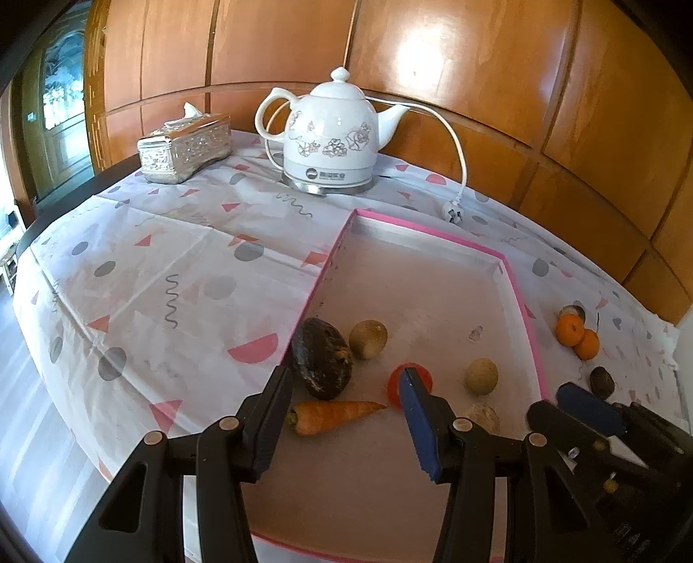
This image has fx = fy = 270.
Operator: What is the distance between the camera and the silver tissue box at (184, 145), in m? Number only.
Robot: 0.339
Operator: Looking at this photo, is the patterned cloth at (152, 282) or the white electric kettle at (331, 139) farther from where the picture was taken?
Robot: white electric kettle
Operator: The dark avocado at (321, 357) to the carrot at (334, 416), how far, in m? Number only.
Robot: 0.034
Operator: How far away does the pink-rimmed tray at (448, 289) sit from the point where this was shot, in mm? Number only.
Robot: 253
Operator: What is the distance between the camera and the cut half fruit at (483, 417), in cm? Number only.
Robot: 13.8
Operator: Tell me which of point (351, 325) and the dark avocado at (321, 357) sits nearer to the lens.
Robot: dark avocado at (321, 357)
